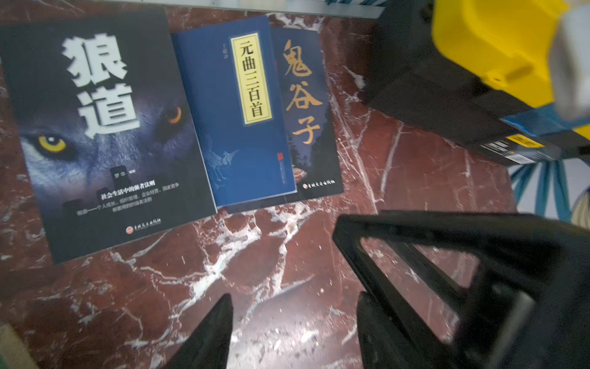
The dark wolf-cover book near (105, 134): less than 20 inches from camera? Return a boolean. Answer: True
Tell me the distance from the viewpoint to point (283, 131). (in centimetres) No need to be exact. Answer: Point (283, 131) sits about 22 centimetres away.
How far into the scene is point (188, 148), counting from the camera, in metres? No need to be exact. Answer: It's 0.21 metres away.
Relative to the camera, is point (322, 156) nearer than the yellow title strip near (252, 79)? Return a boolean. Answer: False
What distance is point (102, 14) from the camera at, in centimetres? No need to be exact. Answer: About 22 centimetres from the camera.
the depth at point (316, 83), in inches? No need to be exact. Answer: 11 inches.
